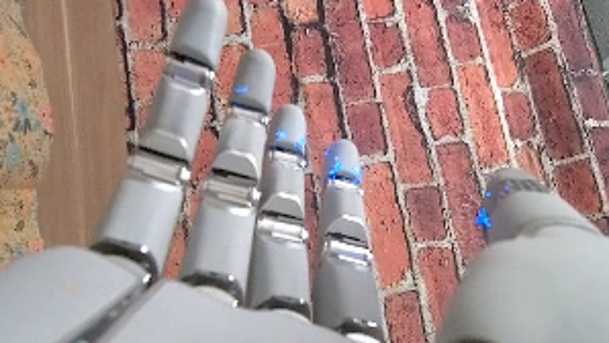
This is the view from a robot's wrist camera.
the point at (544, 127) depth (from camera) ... 78 centimetres
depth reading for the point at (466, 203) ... 73 centimetres
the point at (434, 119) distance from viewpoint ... 77 centimetres
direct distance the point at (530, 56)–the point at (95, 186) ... 74 centimetres
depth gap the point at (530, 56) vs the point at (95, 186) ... 22 centimetres
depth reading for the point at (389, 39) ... 81 centimetres
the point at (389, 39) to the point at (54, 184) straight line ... 57 centimetres
